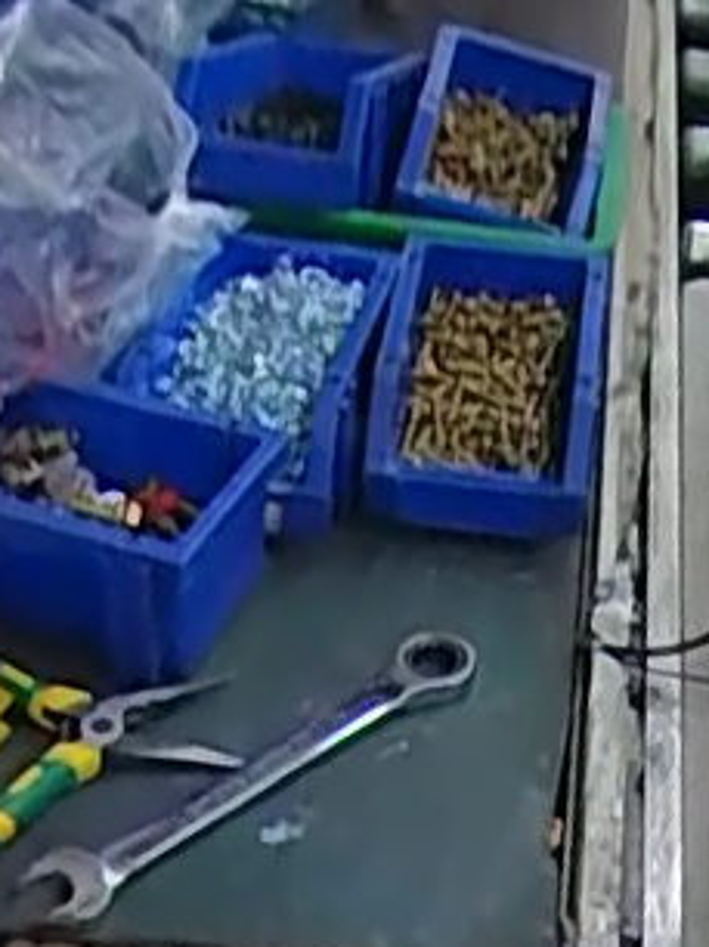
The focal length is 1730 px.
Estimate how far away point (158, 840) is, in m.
0.664
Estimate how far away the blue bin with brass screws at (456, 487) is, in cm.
83.5
